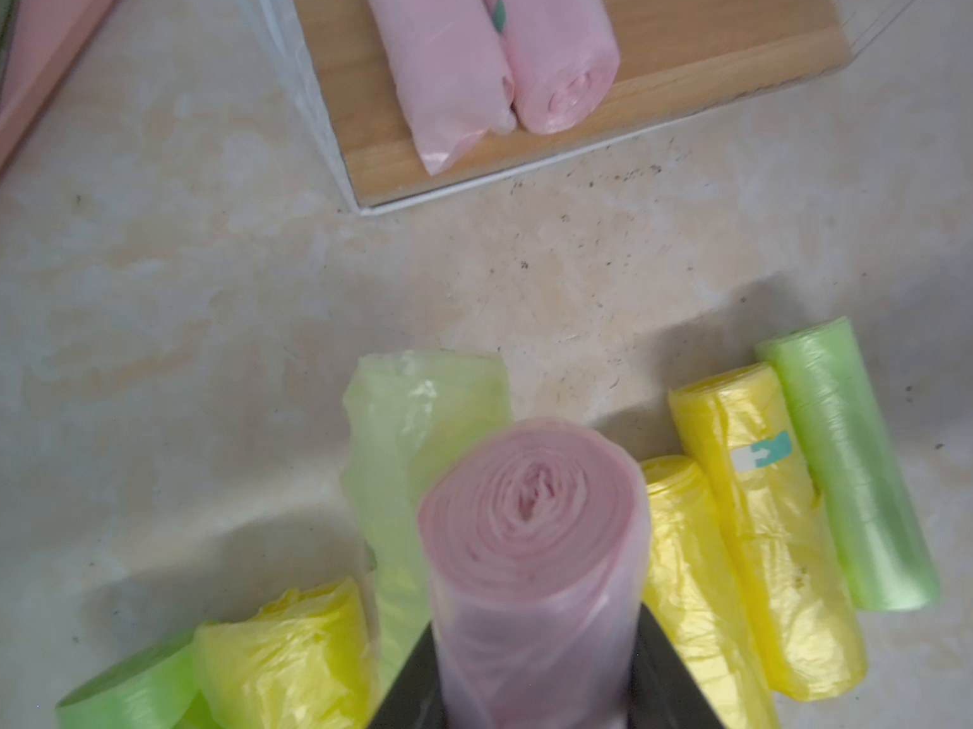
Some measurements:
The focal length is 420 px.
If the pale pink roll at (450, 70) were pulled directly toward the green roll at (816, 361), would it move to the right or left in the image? right
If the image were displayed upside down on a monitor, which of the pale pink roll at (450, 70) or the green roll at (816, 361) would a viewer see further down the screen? the pale pink roll
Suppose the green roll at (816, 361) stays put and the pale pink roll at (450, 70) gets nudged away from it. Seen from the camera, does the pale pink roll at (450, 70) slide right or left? left
